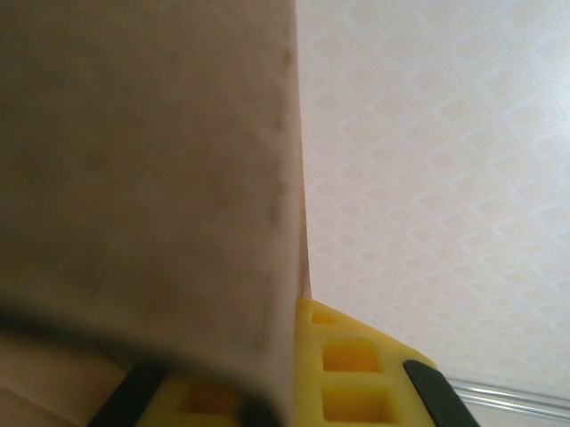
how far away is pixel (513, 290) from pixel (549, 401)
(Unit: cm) Approximately 37 centimeters.
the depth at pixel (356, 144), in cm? Approximately 44 centimeters.
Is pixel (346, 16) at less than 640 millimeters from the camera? Yes.
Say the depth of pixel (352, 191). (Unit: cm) Approximately 49 centimeters.
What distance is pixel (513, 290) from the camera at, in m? Approximately 0.53 meters.
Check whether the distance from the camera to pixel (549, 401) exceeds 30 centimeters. Yes.
